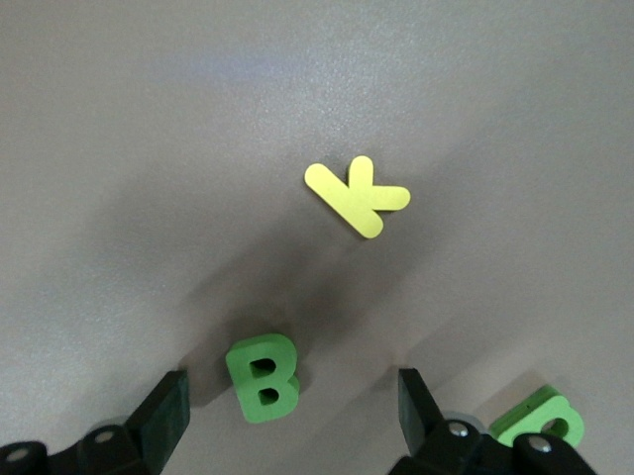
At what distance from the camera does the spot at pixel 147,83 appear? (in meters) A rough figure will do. approximately 0.13 m
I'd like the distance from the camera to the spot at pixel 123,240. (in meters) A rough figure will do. approximately 0.14 m
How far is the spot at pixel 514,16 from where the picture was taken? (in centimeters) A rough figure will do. approximately 13 cm
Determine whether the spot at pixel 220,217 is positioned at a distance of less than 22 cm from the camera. yes
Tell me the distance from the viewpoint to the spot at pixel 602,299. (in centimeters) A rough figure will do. approximately 15 cm
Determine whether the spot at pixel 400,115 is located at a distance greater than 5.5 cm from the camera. yes
